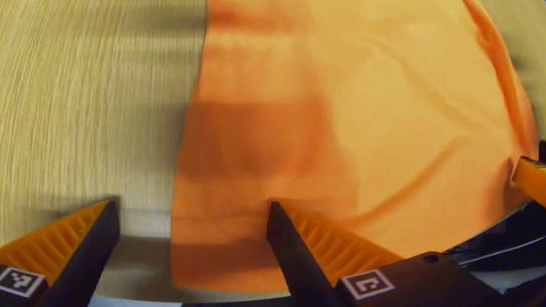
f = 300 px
- farther from camera: the surface at [312, 8] than the surface at [89, 230]?
= yep
- Please give distance of the surface at [70, 192] from the surface at [89, 230]. Give it in mm. Roughly is fine. Just the number.
= 40
- Which is more close to camera, the surface at [70, 192] or the surface at [36, 232]?
= surface at [36, 232]
- Need depth of the surface at [114, 277] from the camera. Give it in mm. Roughly is fine. Just the number.
= 133
- Distance of the surface at [169, 279] from the lens, in mm? Roughly is fine. Just the number.
= 141
